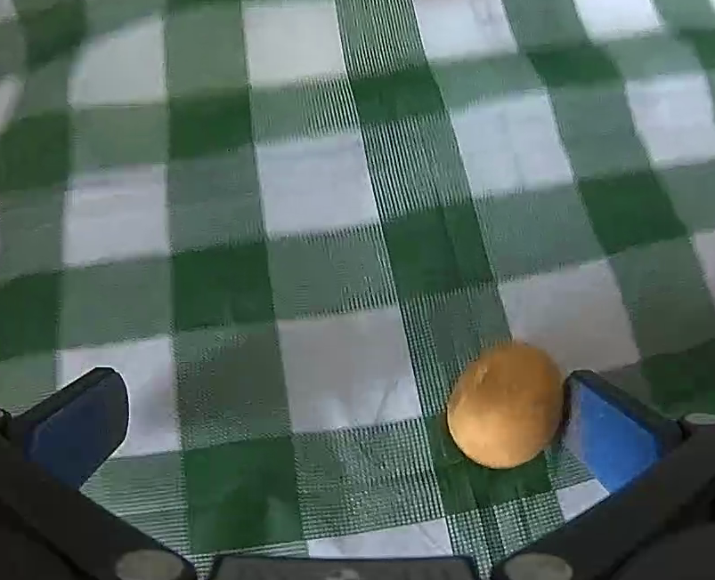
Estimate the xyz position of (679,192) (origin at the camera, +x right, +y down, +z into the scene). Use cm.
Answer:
(9.5, -2.7, 17.8)

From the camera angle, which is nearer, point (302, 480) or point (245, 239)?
point (302, 480)

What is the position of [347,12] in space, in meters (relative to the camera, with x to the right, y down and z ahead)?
(-0.003, -0.093, 0.209)

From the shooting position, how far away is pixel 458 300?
16.7 centimetres

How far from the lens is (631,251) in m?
0.171

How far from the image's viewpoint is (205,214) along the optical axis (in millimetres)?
182

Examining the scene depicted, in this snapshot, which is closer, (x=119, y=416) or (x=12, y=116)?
(x=119, y=416)

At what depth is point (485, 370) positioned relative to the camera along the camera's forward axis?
0.467 ft

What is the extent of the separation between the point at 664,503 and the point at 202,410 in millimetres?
112

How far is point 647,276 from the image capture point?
168 mm

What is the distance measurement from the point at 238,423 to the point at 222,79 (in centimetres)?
11.0

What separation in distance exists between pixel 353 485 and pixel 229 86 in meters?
0.127

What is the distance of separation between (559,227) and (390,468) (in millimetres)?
80

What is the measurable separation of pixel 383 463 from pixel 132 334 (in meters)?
0.072

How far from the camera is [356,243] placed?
17.6cm

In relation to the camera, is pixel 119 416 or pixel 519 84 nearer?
pixel 119 416

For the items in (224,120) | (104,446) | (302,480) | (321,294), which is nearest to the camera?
(104,446)

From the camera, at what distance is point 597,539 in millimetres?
68

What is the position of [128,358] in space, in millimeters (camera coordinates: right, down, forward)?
(-58, 18, 163)

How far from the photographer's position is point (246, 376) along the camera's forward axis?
0.160 m

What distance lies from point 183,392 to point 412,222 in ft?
0.245

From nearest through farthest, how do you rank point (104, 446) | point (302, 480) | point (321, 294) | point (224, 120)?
point (104, 446)
point (302, 480)
point (321, 294)
point (224, 120)

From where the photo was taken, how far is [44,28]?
0.685 ft
